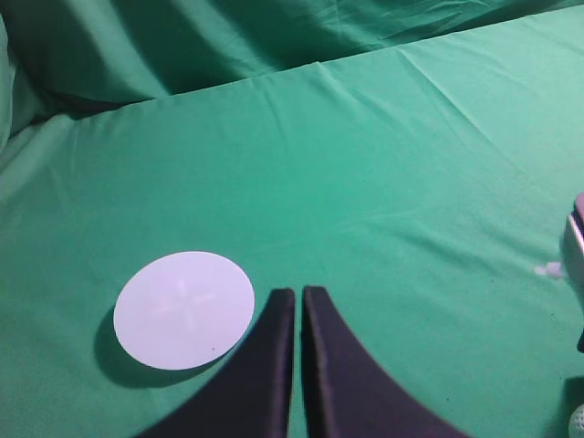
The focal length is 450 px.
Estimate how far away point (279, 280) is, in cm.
40.8
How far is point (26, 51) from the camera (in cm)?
61.6
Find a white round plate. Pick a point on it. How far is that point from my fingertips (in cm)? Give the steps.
Where the fingertips would meet: at (300, 322), depth ≈ 12.0 cm
White round plate: at (183, 310), depth ≈ 38.7 cm
Ahead = object depth − fingertip depth = 38.7 − 12.0 = 26.7 cm
Right of the fingertips ≈ -9.6 cm
Down from the fingertips ≈ 6.0 cm
Distance = √(ahead² + right² + down²) = √(26.7² + (-9.6)² + 6.0²) = 29.0 cm
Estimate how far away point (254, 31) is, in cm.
69.6
